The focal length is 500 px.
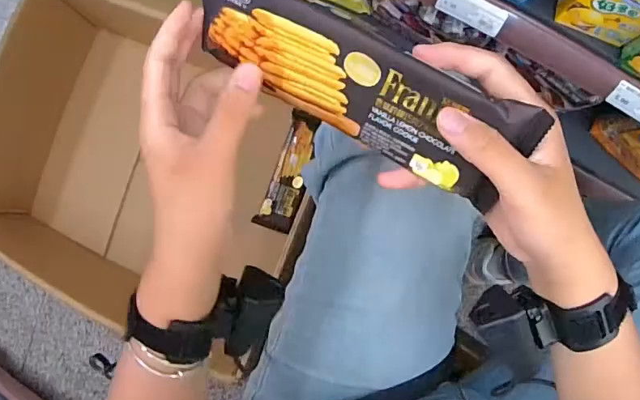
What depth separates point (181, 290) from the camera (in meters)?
0.284

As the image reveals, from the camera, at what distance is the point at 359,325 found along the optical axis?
430mm

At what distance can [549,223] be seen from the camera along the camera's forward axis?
230 mm

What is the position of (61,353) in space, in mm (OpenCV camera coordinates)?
(-561, 335, 935)

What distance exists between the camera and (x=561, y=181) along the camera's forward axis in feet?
0.764

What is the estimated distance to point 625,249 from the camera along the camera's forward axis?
49.2 cm

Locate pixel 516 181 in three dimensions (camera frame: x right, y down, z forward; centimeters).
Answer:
(9.2, -0.8, 22.4)

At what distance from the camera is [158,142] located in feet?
0.878

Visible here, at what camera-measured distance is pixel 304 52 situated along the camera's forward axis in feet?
0.836

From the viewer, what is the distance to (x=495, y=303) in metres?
0.291

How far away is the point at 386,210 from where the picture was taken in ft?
1.299
